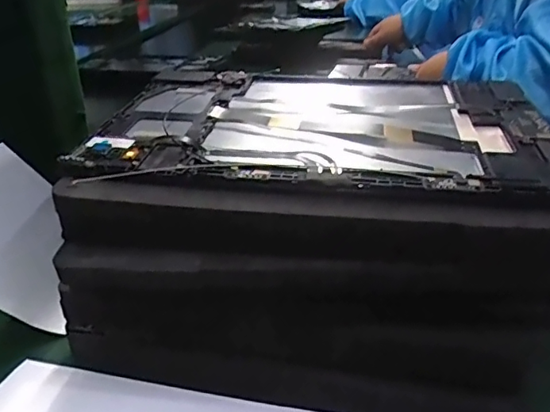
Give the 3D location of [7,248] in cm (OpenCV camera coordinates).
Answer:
(-14.6, 2.3, 29.2)

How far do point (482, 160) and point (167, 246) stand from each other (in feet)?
0.49

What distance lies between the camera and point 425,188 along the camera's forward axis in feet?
0.73

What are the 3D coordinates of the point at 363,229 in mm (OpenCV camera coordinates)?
(38, 10, 217)

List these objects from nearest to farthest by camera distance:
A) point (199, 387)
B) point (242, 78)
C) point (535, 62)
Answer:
1. point (199, 387)
2. point (242, 78)
3. point (535, 62)

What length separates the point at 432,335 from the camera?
240 mm

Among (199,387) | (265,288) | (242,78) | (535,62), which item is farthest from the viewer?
(535,62)

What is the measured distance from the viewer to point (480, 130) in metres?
0.27

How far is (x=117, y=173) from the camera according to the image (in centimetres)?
24.3

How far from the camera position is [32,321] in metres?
0.31

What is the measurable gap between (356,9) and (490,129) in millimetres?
1268

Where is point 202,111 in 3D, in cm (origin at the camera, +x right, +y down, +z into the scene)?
(-4.1, -5.5, 30.3)

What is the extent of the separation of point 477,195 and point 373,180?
0.04m

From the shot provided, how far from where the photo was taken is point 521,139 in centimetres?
25.7

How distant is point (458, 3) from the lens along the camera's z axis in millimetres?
907

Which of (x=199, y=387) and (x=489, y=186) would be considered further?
(x=199, y=387)

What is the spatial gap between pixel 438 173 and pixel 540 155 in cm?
5.6

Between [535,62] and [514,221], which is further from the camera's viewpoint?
[535,62]

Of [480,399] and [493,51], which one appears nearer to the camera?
[480,399]

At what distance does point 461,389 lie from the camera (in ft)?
0.79

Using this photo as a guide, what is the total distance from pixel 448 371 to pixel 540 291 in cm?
5.7

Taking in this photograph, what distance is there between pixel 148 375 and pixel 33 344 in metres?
0.08

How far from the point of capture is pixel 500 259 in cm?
21.9
